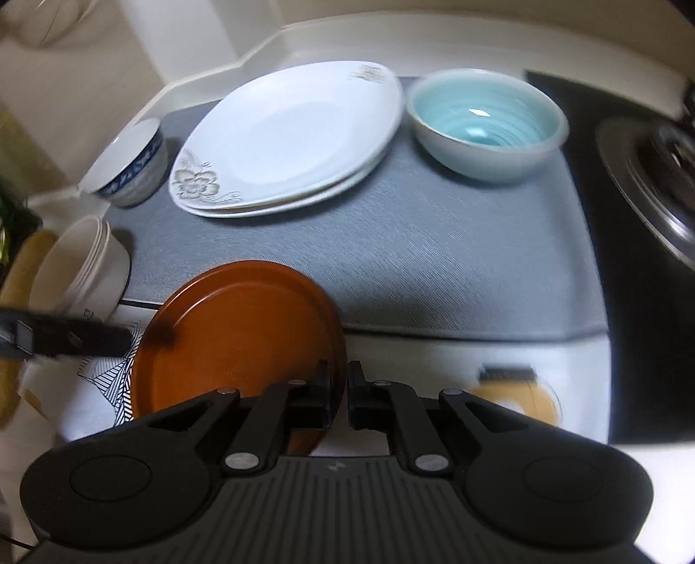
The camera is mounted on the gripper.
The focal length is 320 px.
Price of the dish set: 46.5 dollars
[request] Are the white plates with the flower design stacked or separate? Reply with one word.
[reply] Stacked
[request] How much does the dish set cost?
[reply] The dish set costs 46.5 dollars.
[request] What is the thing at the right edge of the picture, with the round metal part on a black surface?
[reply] A stove burner
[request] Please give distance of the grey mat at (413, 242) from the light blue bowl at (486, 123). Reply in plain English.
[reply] Approximately 13.7 cm.
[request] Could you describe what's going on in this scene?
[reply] A black gripper is reaching over a kitchen counter towards a round, brownish-orange plate. Other dishes, including white plates and several bowls, sit on a grey mat. Part of a black stovetop is visible on the right.
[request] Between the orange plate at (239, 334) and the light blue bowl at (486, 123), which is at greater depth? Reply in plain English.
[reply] My answer is the light blue bowl.
